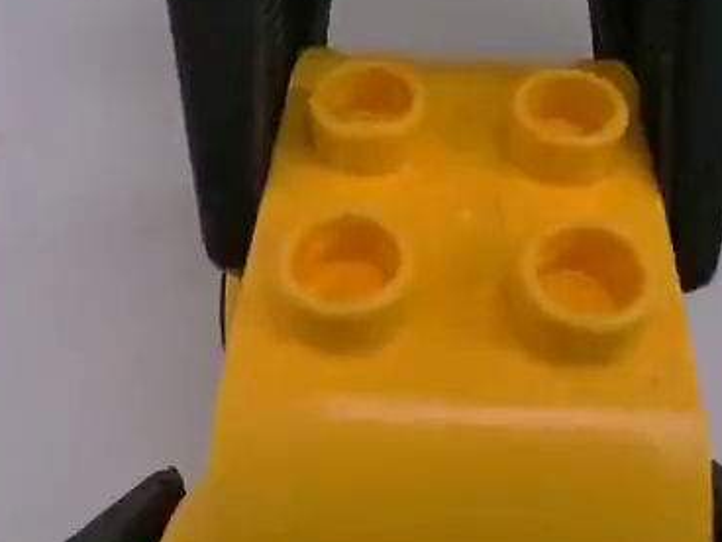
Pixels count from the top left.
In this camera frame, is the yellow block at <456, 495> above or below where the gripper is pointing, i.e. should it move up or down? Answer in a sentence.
Nudge it up.
